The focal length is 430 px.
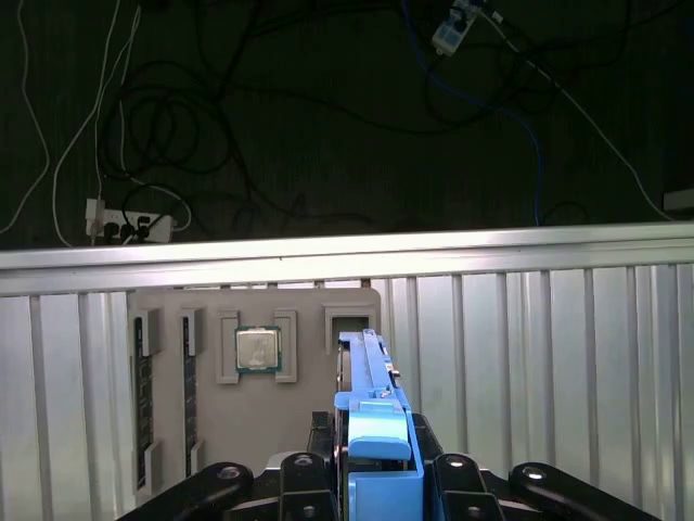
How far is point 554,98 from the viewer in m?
1.22

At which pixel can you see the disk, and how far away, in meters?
[372,375], 0.169 meters

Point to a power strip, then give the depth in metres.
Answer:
(125, 226), 1.160 metres

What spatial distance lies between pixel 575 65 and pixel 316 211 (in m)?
0.85

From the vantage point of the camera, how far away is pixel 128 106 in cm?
115.9

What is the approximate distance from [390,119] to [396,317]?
947 mm

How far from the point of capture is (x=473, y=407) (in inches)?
14.69

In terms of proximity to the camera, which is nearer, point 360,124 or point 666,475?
point 666,475

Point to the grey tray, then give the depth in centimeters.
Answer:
(293,413), 35.6 centimeters

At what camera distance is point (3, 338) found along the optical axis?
1.156 ft

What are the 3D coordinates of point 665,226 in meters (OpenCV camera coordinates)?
(0.284, -0.036, 0.378)

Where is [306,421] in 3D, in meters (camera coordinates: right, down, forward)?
(-0.034, 0.130, 0.357)

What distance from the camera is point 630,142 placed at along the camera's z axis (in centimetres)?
123.8

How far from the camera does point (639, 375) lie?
380 mm

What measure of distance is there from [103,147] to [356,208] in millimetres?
711

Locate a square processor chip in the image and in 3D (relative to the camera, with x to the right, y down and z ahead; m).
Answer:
(258, 348), at (-0.071, 0.066, 0.345)

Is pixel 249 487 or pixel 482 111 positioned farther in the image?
pixel 482 111

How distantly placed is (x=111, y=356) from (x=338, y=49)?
42.41 inches

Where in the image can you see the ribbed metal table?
(542, 357)

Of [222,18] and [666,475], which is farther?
[222,18]

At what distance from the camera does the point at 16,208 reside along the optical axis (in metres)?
1.15

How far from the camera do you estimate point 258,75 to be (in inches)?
46.05
